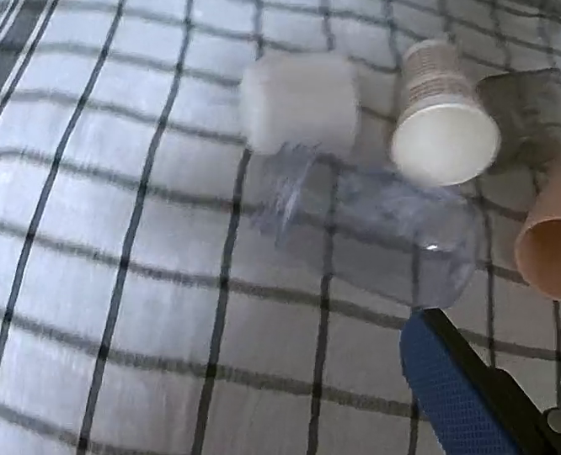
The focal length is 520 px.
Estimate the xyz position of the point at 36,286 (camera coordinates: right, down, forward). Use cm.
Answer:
(-14.0, 3.7, 27.7)

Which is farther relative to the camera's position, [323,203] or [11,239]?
[323,203]

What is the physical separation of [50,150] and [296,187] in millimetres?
166

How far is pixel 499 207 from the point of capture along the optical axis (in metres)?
0.366

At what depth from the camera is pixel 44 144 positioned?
1.042 feet

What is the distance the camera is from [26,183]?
0.303m

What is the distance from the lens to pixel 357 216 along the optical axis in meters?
0.340

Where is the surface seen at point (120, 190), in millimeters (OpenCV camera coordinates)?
(-101, -23, 316)

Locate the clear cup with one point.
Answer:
[367,231]

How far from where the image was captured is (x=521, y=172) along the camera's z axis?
38.6 cm

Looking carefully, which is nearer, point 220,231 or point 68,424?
point 68,424

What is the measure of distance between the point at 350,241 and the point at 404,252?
0.038m

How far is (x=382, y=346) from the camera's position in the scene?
0.302 m

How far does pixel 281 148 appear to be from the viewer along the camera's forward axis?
12.78 inches

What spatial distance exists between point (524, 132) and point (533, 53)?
0.188 metres

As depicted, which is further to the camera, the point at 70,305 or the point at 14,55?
the point at 14,55

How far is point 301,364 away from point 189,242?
9.9 cm

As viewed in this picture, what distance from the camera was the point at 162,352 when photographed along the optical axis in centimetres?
27.7
